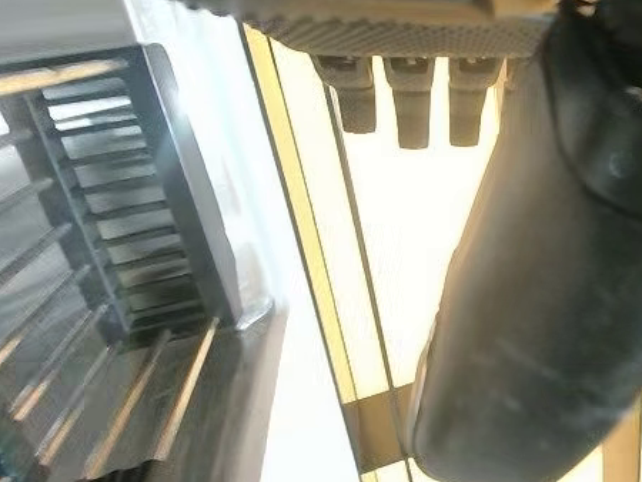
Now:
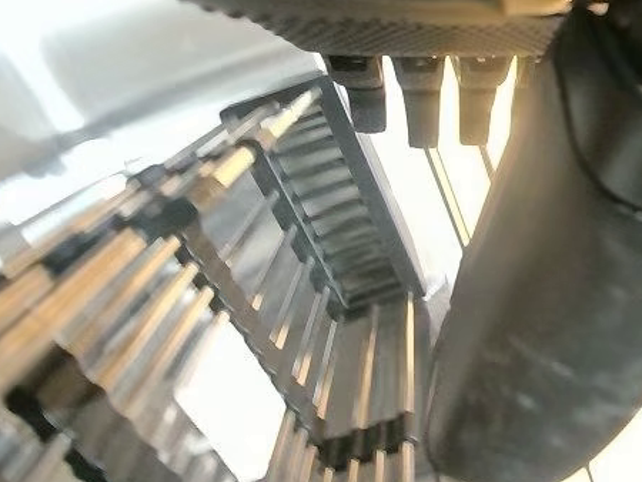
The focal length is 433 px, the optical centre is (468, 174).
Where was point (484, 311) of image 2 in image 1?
on the gripper
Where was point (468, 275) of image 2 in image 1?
on the gripper
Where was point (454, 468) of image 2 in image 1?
on the gripper
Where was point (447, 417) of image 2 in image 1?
on the gripper
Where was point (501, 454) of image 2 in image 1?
on the gripper
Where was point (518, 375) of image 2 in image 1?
on the gripper
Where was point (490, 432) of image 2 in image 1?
on the gripper
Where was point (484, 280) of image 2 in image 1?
on the gripper
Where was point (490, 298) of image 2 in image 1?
on the gripper
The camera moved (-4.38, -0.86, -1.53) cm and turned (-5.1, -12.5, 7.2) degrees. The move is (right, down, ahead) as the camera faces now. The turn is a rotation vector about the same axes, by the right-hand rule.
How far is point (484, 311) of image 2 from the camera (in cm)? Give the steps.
Same point in image 1: it moves with the camera, so can't triangulate
Estimated depth ≈ 6.7 cm
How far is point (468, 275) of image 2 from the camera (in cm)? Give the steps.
Same point in image 1: it moves with the camera, so can't triangulate
Estimated depth ≈ 7.1 cm
